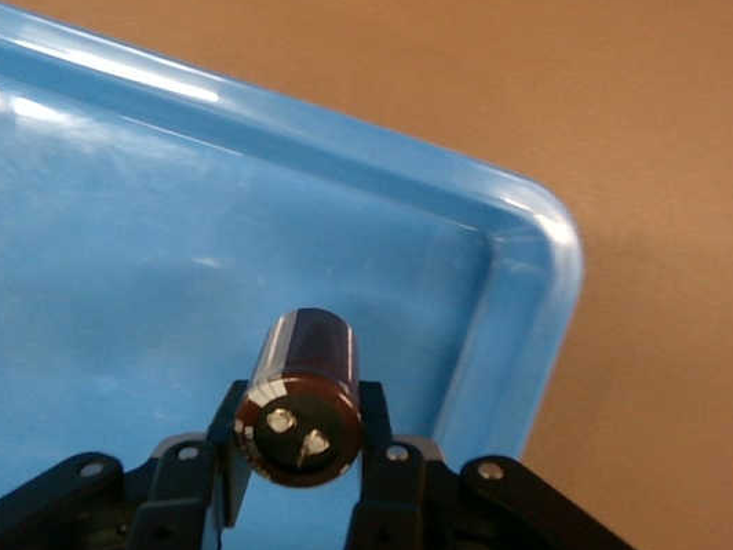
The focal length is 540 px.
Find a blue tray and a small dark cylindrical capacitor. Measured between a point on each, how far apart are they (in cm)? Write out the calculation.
Blue tray: pixel (116, 210), depth: about 21.4 cm
Small dark cylindrical capacitor: pixel (299, 421), depth: about 12.3 cm
Difference across the image: about 9.6 cm
Depth difference = 21.4 - 12.3 = 9.1 cm
Distance = sqrt(difference across the image^2 + depth difference^2) = sqrt(9.6^2 + 9.1^2) = 13.2 cm
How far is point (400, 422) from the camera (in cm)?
23.5
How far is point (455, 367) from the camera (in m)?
0.233
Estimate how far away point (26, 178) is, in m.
0.210
